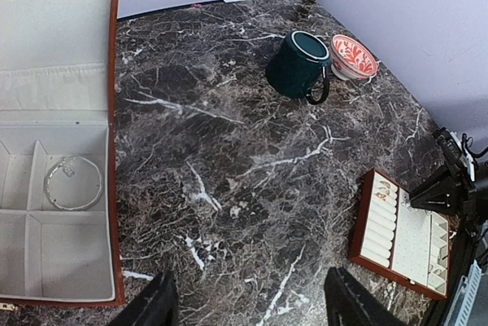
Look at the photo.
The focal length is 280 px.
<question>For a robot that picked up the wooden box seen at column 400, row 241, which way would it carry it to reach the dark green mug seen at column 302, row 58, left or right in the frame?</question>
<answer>left</answer>
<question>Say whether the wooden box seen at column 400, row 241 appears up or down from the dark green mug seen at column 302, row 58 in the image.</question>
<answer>down</answer>
